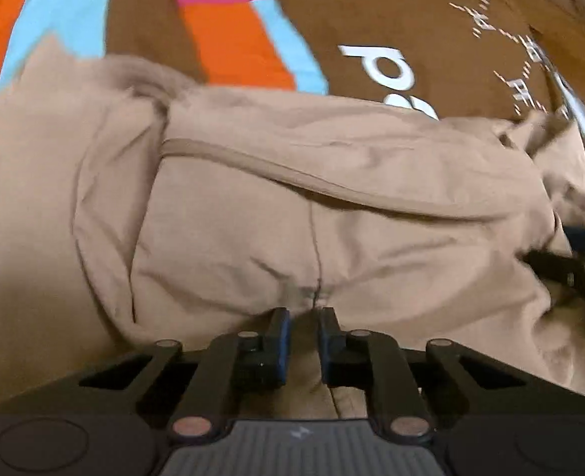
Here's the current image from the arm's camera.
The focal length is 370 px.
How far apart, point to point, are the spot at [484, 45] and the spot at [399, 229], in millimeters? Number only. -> 302
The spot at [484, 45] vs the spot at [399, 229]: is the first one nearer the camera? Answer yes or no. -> no
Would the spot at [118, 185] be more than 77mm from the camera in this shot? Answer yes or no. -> yes
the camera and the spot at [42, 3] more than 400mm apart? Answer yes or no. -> no
